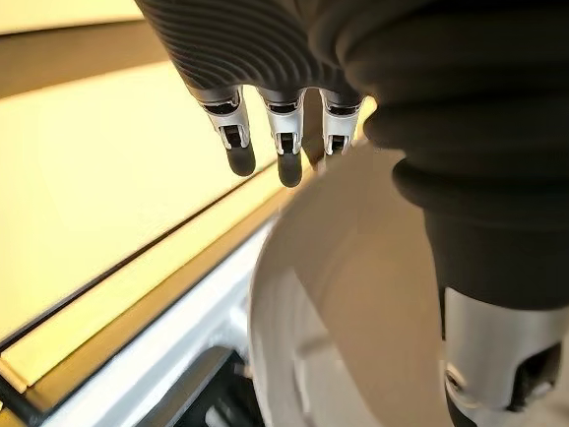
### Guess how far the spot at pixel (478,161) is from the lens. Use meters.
0.046 m

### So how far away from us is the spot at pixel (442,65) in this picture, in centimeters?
4.4 cm

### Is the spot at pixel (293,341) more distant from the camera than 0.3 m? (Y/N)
N

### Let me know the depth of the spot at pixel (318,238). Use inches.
5.8 in

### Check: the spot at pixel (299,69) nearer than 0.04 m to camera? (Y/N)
N

